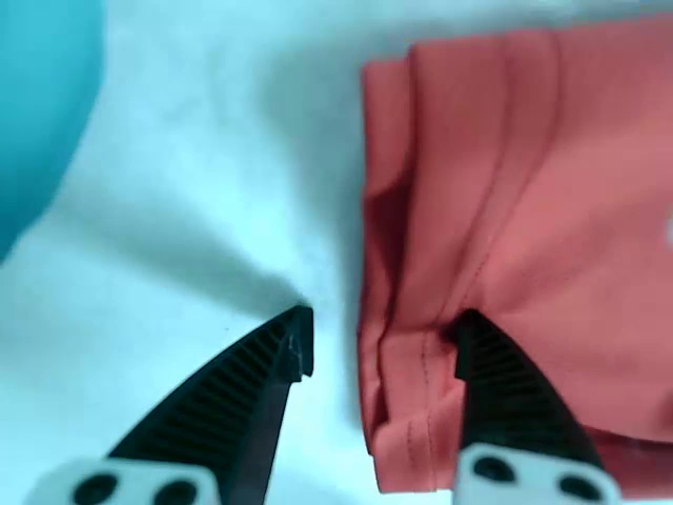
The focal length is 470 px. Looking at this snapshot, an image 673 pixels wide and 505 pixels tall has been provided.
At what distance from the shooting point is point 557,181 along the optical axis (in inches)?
4.91

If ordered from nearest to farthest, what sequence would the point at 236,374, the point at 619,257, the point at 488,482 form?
the point at 488,482 < the point at 236,374 < the point at 619,257

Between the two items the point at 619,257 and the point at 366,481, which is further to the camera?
the point at 366,481

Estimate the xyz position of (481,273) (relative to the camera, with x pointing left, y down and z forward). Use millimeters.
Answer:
(-40, 6, 131)

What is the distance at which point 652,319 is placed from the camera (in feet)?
0.474

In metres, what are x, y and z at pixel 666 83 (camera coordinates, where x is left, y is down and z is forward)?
(-0.077, -0.040, 0.111)

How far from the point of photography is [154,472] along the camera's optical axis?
0.244ft

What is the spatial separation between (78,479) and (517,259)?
11.2 centimetres

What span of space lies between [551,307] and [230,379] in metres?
0.095

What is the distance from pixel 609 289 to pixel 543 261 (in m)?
0.024

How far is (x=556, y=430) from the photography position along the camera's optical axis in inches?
3.35

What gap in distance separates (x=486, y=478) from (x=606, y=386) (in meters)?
0.101

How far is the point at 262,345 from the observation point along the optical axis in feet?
0.368

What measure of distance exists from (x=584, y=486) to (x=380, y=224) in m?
0.078

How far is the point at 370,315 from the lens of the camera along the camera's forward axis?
0.455ft

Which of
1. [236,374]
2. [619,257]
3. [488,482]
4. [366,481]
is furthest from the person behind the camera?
[366,481]

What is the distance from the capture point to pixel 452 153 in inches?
4.76

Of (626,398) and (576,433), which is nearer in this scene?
(576,433)

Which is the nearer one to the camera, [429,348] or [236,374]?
[236,374]

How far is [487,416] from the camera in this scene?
3.51 inches

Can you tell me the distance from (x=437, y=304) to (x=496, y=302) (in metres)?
0.018

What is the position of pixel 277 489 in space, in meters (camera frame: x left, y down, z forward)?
(0.025, 0.102, 0.205)

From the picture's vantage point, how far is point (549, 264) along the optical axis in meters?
0.134
